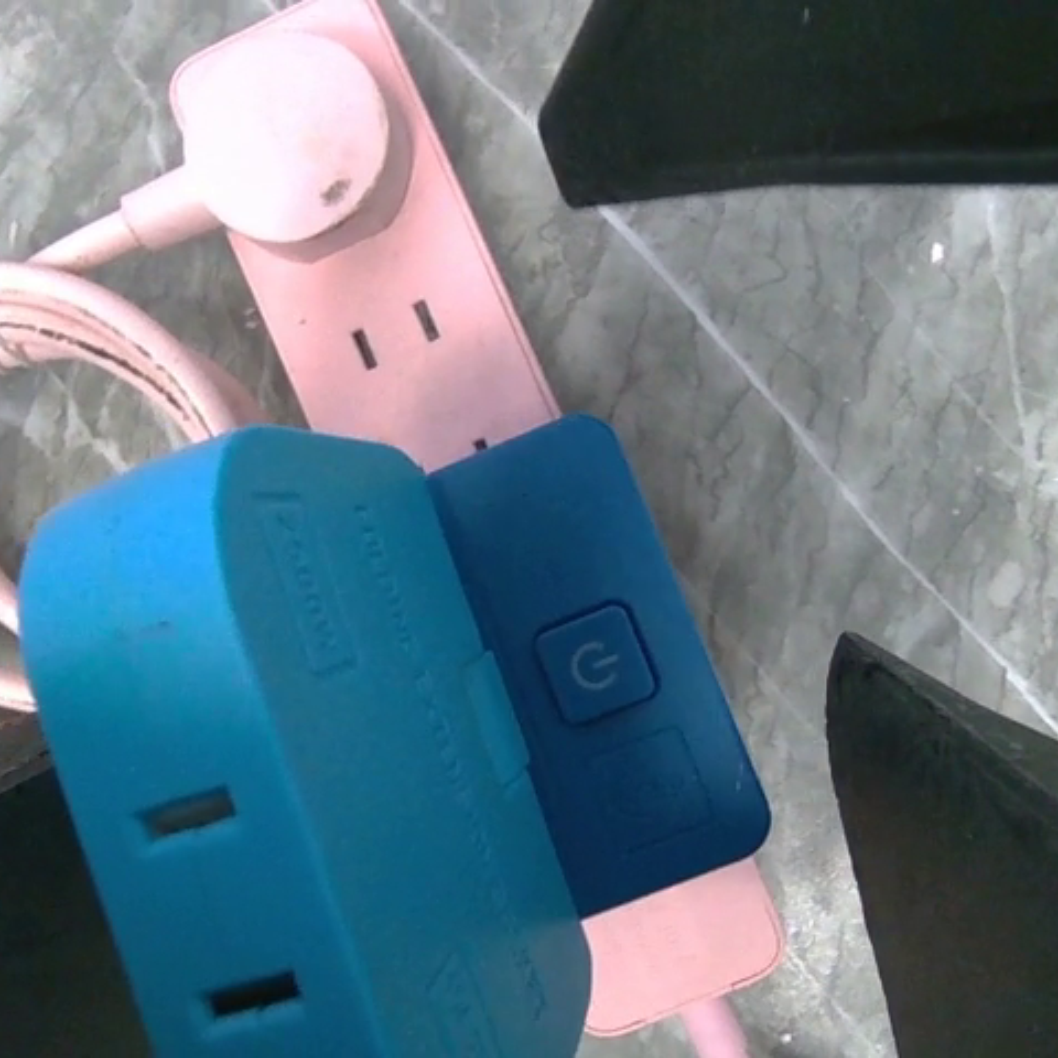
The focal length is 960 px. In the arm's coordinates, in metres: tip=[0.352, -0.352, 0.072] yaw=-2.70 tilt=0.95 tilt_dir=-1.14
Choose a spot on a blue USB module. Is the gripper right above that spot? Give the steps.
Blue USB module: at (347, 935)
Spot straight below the gripper: (542, 646)
Gap right in the picture ~ -0.011 m
Gap up in the picture ~ -0.016 m
Picture right, in the arm's axes = (cos(yaw), sin(yaw)) = (cos(-2.70), sin(-2.70)) = (-0.904, -0.427)
Picture up, in the arm's axes = (-sin(yaw), cos(yaw)) = (0.427, -0.904)
Move = gap right * picture right + gap up * picture up = -0.011 * (-0.904, -0.427) + (-0.016) * (0.427, -0.904) = (0.003, 0.019) m
Goal = tip + move = (0.352, -0.352) + (0.003, 0.019) = (0.355, -0.333) m
Length of the move = sqrt(0.003**2 + 0.019**2) = 0.019 m
Lined up (within 0.02 m)? 0.019 < 0.02, so yes
